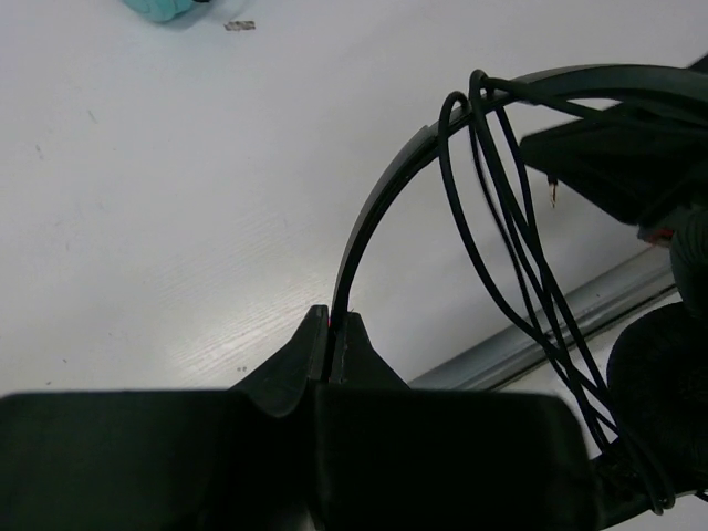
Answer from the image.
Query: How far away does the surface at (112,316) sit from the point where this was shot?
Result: 16.2 inches
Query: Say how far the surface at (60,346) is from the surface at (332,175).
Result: 12.1 inches
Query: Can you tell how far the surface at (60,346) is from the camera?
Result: 16.2 inches
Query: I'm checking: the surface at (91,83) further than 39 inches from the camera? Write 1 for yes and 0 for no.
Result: 0
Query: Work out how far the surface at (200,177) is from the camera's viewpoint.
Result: 16.5 inches
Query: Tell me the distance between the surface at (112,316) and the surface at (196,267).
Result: 3.7 inches
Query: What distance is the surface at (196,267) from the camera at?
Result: 16.2 inches
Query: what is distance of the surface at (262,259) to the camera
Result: 16.1 inches
